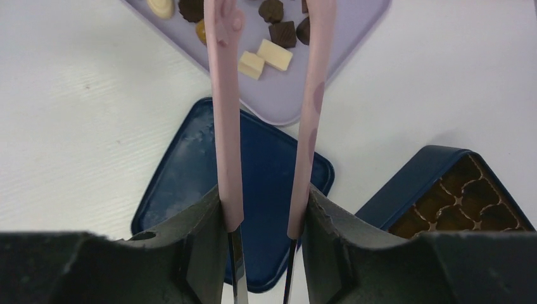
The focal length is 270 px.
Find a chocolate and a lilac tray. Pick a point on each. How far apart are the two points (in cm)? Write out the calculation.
Chocolate: at (280, 30), depth: about 29.4 cm
Lilac tray: at (271, 94), depth: about 31.3 cm
Offset across the image: about 6.6 cm
Depth offset = 31.3 - 29.4 = 1.9 cm
Straight-line distance = sqrt(offset across the image^2 + depth offset^2) = sqrt(6.6^2 + 1.9^2) = 6.9 cm
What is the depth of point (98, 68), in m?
0.285
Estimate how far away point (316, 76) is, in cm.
9.3
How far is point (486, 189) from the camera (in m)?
0.320
